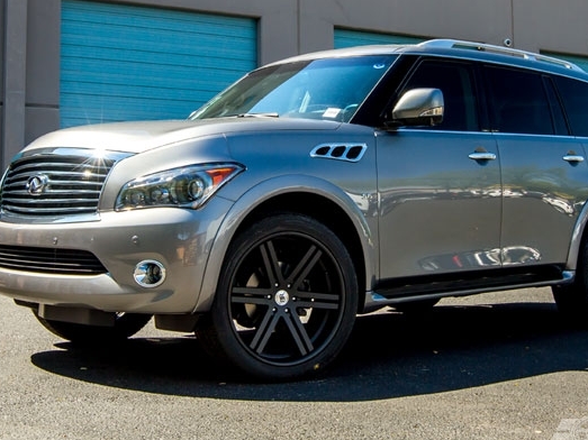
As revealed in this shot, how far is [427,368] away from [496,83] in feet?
7.22

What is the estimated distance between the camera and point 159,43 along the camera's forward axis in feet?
47.9

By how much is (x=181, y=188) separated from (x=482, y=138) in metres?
2.35

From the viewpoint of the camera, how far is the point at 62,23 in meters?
14.0

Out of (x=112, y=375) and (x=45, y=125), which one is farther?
(x=45, y=125)

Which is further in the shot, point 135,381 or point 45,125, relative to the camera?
point 45,125

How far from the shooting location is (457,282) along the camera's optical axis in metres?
5.72

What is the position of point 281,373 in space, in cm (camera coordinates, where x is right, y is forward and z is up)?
(-6, 471, -78)

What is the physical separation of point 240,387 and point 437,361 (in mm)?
1463

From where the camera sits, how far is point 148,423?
3.85m

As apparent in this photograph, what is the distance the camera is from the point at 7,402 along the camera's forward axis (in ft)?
13.9

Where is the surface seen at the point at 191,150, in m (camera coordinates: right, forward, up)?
(-0.51, 4.56, 0.34)

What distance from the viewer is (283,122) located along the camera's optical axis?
16.4ft

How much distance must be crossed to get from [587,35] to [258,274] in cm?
1704

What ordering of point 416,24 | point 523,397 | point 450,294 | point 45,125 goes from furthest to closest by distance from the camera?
point 416,24 → point 45,125 → point 450,294 → point 523,397

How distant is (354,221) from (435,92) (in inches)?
36.8

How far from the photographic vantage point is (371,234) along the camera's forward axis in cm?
515

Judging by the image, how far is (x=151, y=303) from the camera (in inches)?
176

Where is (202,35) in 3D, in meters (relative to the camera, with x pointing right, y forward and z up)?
(-1.50, 15.08, 3.05)

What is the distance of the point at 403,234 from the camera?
5340 mm

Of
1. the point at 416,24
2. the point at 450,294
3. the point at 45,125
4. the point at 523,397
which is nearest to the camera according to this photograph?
the point at 523,397

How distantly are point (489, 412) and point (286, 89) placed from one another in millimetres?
2560
